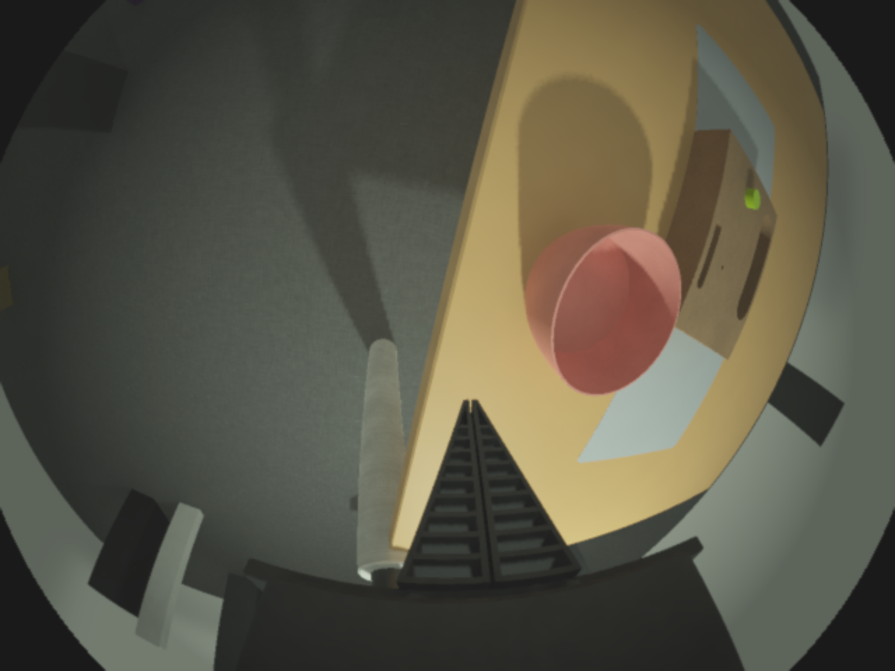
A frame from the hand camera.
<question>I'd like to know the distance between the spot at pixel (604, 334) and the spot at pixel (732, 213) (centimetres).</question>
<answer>17.3 cm.</answer>
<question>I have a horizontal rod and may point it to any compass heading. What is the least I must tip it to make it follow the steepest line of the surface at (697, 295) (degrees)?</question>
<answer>1°.</answer>
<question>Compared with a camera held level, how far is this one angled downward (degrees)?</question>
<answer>64°.</answer>
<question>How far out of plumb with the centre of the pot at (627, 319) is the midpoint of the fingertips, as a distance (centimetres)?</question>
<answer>11.4 cm.</answer>
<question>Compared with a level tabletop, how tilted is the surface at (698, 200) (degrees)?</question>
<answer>90°.</answer>
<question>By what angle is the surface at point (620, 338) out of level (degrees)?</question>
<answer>77°.</answer>
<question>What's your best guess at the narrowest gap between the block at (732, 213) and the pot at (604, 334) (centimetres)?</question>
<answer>1.6 cm.</answer>
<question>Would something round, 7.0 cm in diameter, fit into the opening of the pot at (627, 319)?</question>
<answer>Yes.</answer>
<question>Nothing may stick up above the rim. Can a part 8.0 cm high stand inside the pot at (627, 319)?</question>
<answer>No.</answer>
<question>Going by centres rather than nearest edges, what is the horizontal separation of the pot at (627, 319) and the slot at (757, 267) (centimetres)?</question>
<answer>23.7 cm.</answer>
